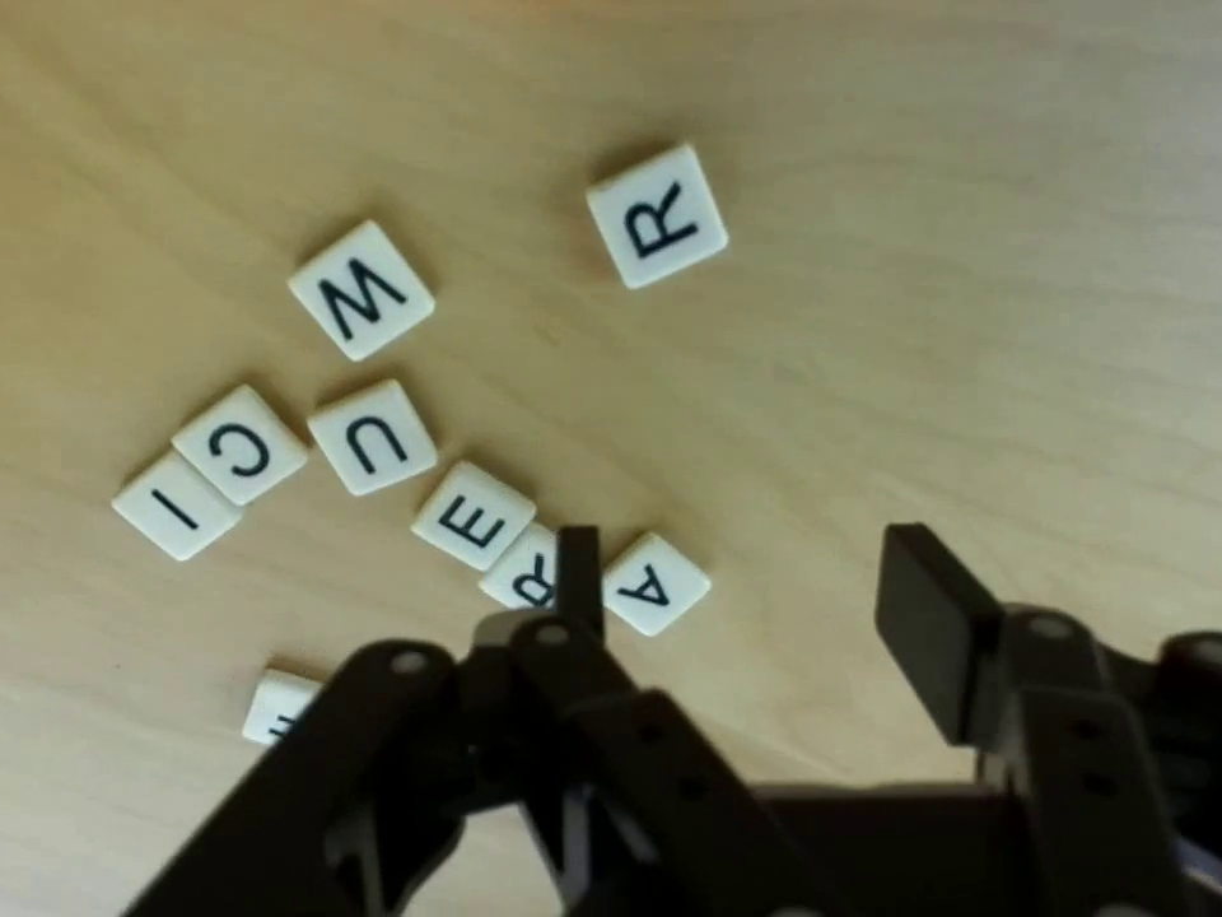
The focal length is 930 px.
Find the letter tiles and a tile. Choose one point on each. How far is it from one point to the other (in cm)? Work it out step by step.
Letter tiles: at (373, 437), depth ≈ 17.4 cm
Tile: at (654, 583), depth ≈ 19.3 cm
Difference across the image ≈ 6.2 cm
Depth difference = 19.3 - 17.4 = 1.9 cm
Distance = √(difference across the image² + depth difference²) = √(6.2² + 1.9²) = 6.5 cm
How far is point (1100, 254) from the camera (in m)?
0.17
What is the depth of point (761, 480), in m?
0.19
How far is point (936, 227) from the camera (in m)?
0.16
